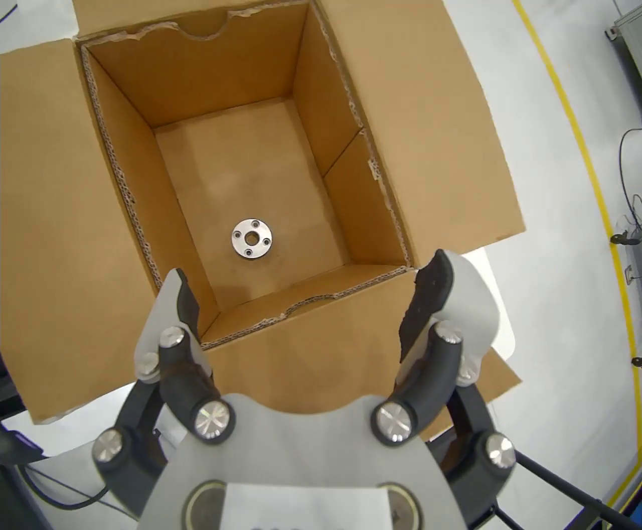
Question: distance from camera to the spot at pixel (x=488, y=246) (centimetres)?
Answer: Depth: 124.8 centimetres.

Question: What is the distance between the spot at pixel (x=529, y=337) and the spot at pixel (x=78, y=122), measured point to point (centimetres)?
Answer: About 193.4 centimetres apart.

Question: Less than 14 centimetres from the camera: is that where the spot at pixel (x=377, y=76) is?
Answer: No

